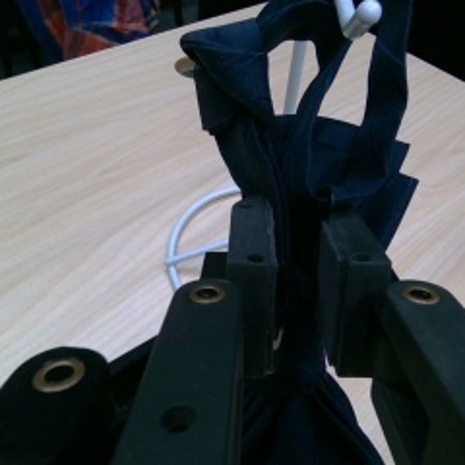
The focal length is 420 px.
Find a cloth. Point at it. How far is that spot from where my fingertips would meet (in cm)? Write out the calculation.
Where the fingertips would meet: pixel (299, 240), depth ≈ 11.2 cm
Cloth: pixel (80, 26), depth ≈ 93.0 cm
Forward = object depth - fingertip depth = 93.0 - 11.2 = 81.8 cm
Right of the fingertips ≈ -41.4 cm
Down from the fingertips ≈ -46.2 cm
Distance = √(forward² + right² + down²) = √(81.8² + (-41.4)² + (-46.2)²) = 102.7 cm
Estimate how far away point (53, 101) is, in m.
0.393
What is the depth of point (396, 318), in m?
0.072
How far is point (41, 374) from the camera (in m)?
0.061
